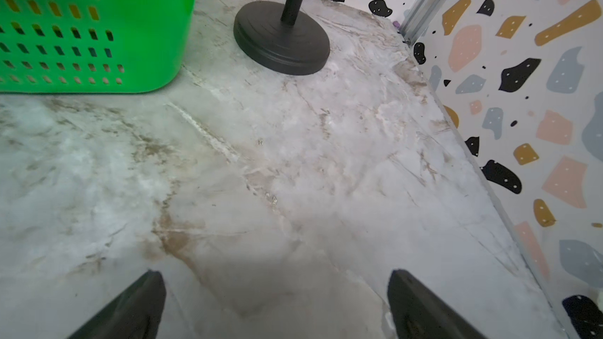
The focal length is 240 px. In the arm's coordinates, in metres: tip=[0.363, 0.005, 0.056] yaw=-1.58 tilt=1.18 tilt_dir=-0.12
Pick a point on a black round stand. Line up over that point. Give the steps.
Black round stand: at (279, 36)
Going straight down, the gripper lands at: (259, 302)
Gap right in the picture ≈ 0.002 m
Gap up in the picture ≈ 0.218 m
Picture right, in the arm's axes = (cos(yaw), sin(yaw)) = (cos(-1.58), sin(-1.58)) = (-0.009, -1.000)
Picture up, in the arm's axes = (-sin(yaw), cos(yaw)) = (1.000, -0.009)
Move = gap right × picture right + gap up × picture up = 0.002 × (-0.009, -1.000) + 0.218 × (1.000, -0.009) = (0.218, -0.004) m
New position = tip + move = (0.363, 0.005) + (0.218, -0.004) = (0.581, 0.001) m
Distance to move = √(0.218² + (-0.004)²) = 0.218 m
Already lined up (within 0.02 m)? 0.218 ≥ 0.02, so no
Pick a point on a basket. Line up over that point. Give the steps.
Basket: at (63, 18)
Going straight down, the gripper lands at: (259, 302)
Gap right in the picture ≈ -0.115 m
Gap up in the picture ≈ 0.094 m
Picture right, in the arm's axes = (cos(yaw), sin(yaw)) = (cos(-1.58), sin(-1.58)) = (-0.009, -1.000)
Picture up, in the arm's axes = (-sin(yaw), cos(yaw)) = (1.000, -0.009)
Move = gap right × picture right + gap up × picture up = -0.115 × (-0.009, -1.000) + 0.094 × (1.000, -0.009) = (0.095, 0.114) m
New position = tip + move = (0.363, 0.005) + (0.095, 0.114) = (0.458, 0.119) m
Distance to move = √(0.095² + 0.114²) = 0.148 m
Already lined up (within 0.02 m)? 0.148 ≥ 0.02, so no
